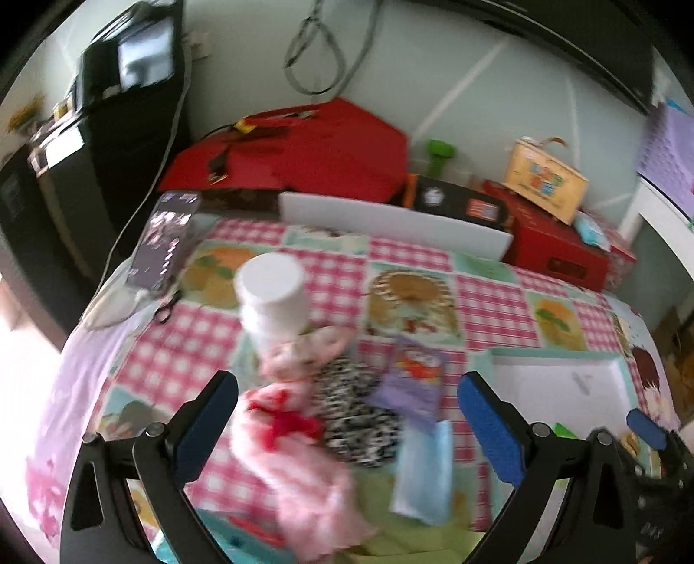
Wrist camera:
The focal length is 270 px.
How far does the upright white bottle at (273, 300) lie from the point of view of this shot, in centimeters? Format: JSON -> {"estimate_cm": 17.2}
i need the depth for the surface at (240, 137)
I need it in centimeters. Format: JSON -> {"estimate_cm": 47.1}
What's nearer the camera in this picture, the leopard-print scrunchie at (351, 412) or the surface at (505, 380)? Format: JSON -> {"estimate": "leopard-print scrunchie at (351, 412)"}
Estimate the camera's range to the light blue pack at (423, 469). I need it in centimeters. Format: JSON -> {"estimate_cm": 15.6}
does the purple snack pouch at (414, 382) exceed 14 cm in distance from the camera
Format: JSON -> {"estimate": true}
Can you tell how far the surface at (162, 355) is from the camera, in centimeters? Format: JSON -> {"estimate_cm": 22.8}
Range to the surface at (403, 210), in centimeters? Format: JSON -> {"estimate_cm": 40.1}
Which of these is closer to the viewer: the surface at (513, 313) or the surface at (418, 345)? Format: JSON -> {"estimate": "surface at (418, 345)"}
